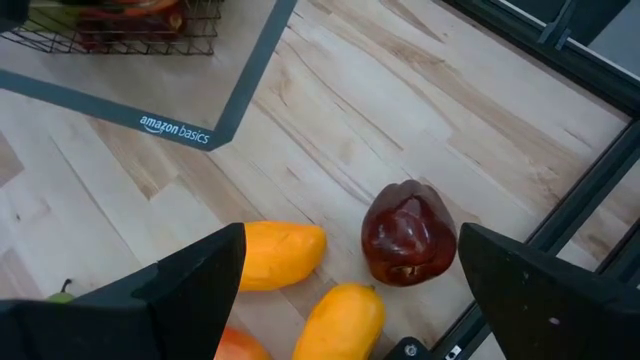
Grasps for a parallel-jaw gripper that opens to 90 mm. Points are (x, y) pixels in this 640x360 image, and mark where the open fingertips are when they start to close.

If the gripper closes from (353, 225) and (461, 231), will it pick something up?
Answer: Yes

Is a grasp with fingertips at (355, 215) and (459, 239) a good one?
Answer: Yes

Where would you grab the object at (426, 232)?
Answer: [[350, 220], [461, 244]]

